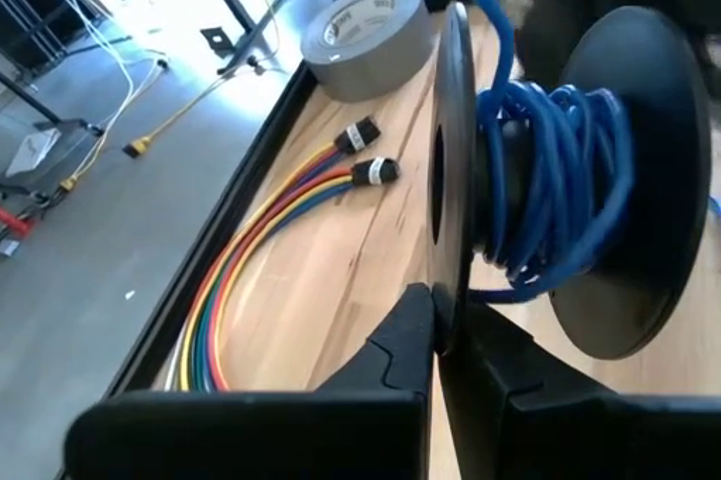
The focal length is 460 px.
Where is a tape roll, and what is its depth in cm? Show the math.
Position in the image: (367, 44)
Edges: (312, 70), (427, 13)
Size in the image = sqrt((427 - 312)^2 + (70 - 13)^2) = 128 px
Physical size ≈ 12.5 cm
Depth = focal length * physical size / size in the image = 460 * 12.5 / 128 = 44.9 cm
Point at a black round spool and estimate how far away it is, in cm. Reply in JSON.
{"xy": [634, 57], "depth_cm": 9.6}
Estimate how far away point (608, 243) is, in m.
0.10
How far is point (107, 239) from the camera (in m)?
2.09
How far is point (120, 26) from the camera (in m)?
3.77
